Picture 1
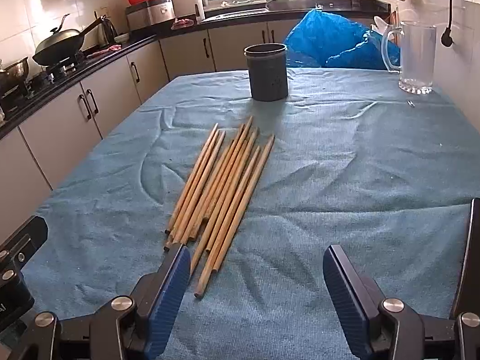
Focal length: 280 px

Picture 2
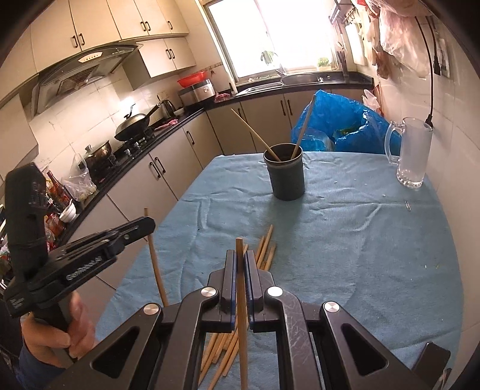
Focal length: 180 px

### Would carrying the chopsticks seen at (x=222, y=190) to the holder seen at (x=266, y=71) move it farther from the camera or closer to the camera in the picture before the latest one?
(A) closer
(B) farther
(B)

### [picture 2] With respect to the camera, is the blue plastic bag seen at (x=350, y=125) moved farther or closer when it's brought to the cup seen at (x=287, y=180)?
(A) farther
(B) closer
(B)

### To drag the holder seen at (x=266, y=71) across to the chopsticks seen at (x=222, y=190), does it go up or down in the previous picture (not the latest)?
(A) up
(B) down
(B)

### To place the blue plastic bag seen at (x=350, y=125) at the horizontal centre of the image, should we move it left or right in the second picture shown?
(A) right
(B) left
(B)

